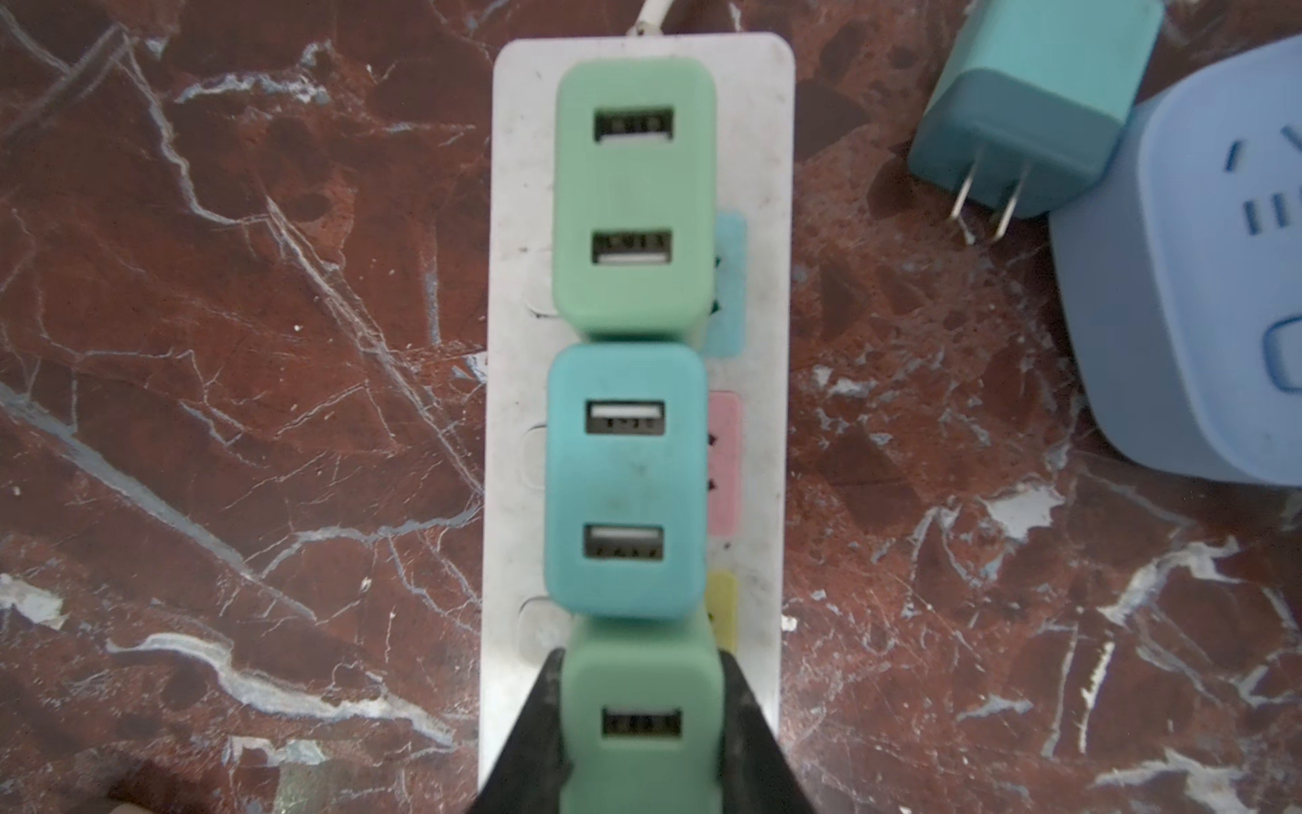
The white power strip at (748,60) from the plug at (626,391), distance?
Answer: 3.8in
Planning a pinch grasp on the plug at (626,391): how wide is it?
Answer: 1.0in
